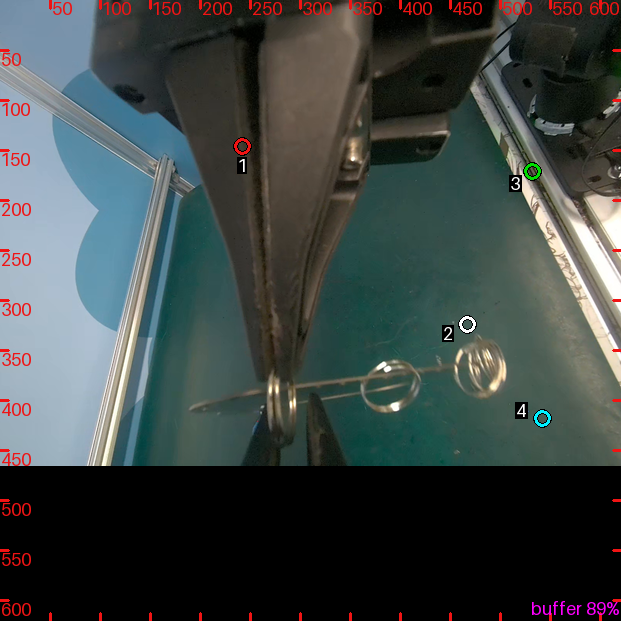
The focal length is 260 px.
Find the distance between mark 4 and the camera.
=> 23.6 centimeters
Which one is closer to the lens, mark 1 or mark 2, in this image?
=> Mark 1
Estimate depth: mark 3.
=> 33.0 centimeters
